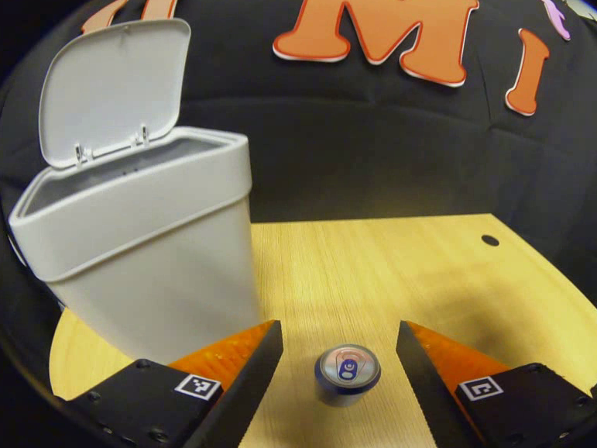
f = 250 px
For this image, determine the depth of the garbage bin seen at (151, 249). (Unit: mm) Roughly is fine. Return JSON. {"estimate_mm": 158}
how far pixel (335, 56) from pixel (444, 387)
(Unit: mm) Roughly is fine. Return JSON. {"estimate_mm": 445}
Roughly how far is the tabletop seen at (384, 273) from pixel (273, 176) in the actual scene in mm? Roughly is fine. Return JSON. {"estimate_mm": 295}
Would you say pixel (396, 124) or pixel (335, 56) is farther from the camera? Return JSON. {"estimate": "pixel (396, 124)"}
Depth of the tabletop seen at (384, 273) from the viewer in mm? Roughly is fine. Return JSON. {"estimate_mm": 420}
Tell me if pixel (385, 39) is farther away than pixel (273, 176). Return JSON. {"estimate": false}
Which is the closer of the two, pixel (444, 387) or pixel (479, 332)? Return JSON. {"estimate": "pixel (444, 387)"}
